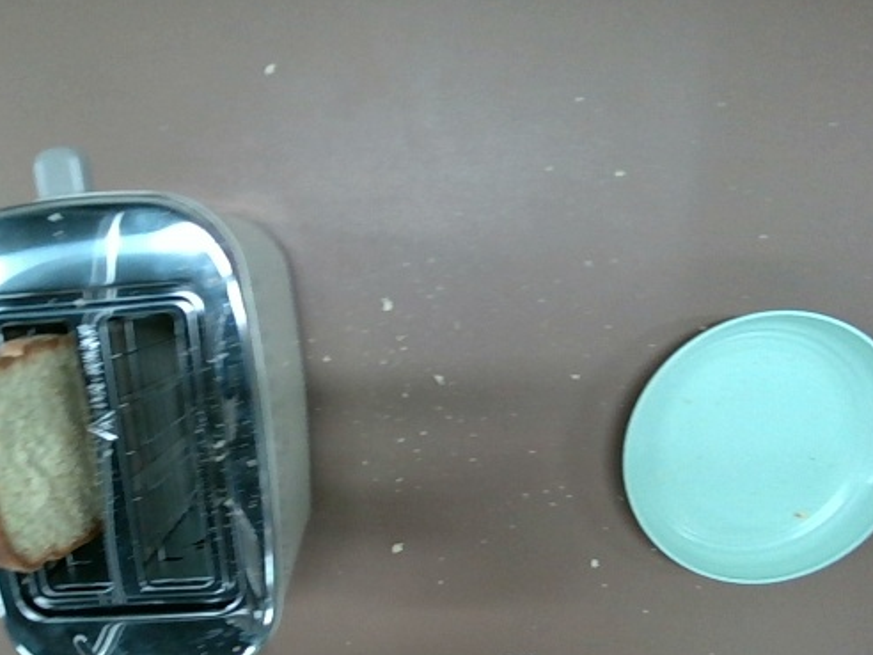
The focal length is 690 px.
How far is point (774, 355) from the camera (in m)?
0.481
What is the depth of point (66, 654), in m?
0.357
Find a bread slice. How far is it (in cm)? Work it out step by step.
Location: (22, 449)
Endpoints: (4, 344), (37, 567)
Size in the image = √((37 - 4)² + (567 - 344)²) = 225 px
True size ≈ 10.4 cm
Depth = focal length · true size / size in the image = 690 · 10.4 / 225 = 31.9 cm
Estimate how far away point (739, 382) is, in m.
0.487
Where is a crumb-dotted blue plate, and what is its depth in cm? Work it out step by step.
Location: (767, 441)
Endpoints: (764, 313), (764, 583)
Size in the image = 583 - 313 = 270 px
True size ≈ 20.0 cm
Depth = focal length · true size / size in the image = 690 · 20.0 / 270 = 51.1 cm
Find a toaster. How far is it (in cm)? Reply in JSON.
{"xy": [171, 293], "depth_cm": 31.7}
